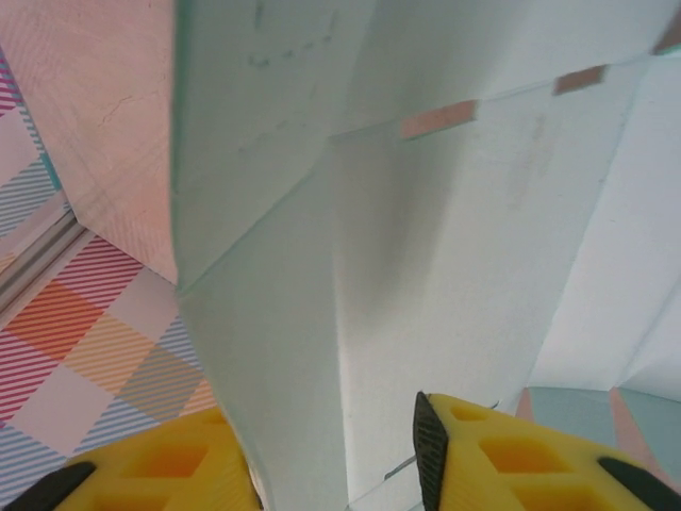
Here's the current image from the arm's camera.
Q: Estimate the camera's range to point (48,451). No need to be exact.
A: 528 mm.
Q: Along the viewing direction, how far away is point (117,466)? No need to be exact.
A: 61 mm.
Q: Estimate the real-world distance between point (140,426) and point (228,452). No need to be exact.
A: 604 mm.
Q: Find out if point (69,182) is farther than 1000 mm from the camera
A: No.
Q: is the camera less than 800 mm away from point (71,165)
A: Yes.
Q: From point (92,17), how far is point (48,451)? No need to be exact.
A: 533 mm.
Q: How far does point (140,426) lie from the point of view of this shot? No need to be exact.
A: 574 mm.
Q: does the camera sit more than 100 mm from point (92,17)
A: Yes.
